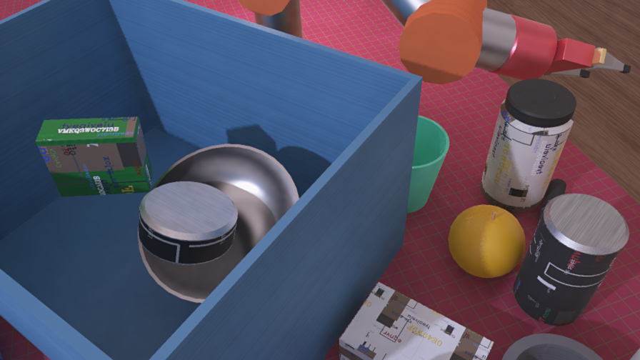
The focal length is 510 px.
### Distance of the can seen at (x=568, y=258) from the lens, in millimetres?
413 millimeters

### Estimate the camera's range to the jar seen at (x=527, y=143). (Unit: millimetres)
507 millimeters

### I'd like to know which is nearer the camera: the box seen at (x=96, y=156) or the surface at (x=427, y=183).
the box seen at (x=96, y=156)

